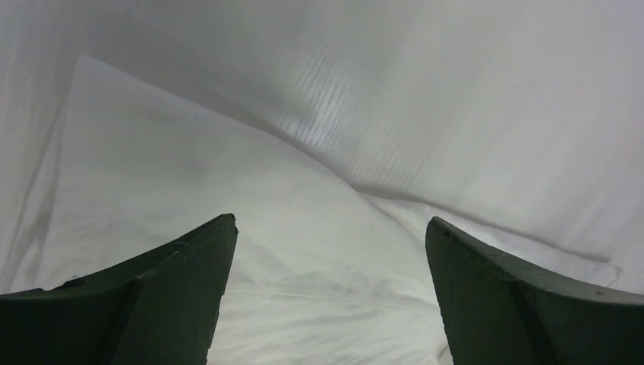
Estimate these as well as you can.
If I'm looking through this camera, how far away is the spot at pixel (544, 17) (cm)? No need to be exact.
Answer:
21cm
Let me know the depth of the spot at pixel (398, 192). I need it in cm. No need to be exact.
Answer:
24cm
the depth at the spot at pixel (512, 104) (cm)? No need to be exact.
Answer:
24cm
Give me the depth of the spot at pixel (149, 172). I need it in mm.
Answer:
167mm
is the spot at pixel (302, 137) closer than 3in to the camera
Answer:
no
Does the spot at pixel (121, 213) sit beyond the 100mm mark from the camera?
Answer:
yes
